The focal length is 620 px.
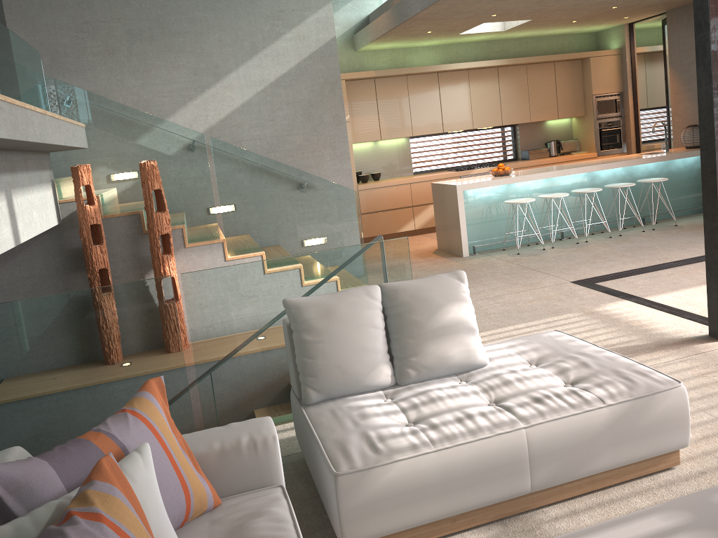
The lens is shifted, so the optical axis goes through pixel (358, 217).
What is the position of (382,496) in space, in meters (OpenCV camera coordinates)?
(0.09, 1.04, 2.30)

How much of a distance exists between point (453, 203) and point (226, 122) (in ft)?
9.55

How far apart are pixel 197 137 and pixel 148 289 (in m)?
2.32

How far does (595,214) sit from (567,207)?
446 millimetres

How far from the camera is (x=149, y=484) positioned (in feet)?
5.80

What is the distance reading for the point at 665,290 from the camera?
540 centimetres

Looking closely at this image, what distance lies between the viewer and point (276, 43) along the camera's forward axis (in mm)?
6798

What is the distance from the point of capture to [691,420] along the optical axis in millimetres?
3119

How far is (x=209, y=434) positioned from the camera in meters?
2.29

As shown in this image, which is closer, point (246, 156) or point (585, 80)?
point (246, 156)

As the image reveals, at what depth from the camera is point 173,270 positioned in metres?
5.17

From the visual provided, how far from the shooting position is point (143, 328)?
3.36 meters

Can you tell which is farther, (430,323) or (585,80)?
(585,80)

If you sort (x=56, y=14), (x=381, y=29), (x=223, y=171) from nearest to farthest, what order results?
1. (x=223, y=171)
2. (x=56, y=14)
3. (x=381, y=29)

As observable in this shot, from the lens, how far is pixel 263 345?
11.6ft

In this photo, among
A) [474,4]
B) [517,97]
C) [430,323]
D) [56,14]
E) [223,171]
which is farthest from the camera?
[517,97]

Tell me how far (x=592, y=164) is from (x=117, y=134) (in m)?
5.87

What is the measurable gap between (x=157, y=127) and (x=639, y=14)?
297 inches

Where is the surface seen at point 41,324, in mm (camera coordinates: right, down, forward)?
(-1651, 559, 3216)

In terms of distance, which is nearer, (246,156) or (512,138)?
(246,156)

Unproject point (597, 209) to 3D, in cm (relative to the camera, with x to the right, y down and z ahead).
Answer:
(303, -10, 786)

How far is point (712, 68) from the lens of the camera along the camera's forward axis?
3867mm

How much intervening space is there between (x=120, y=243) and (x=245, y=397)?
2.29 m
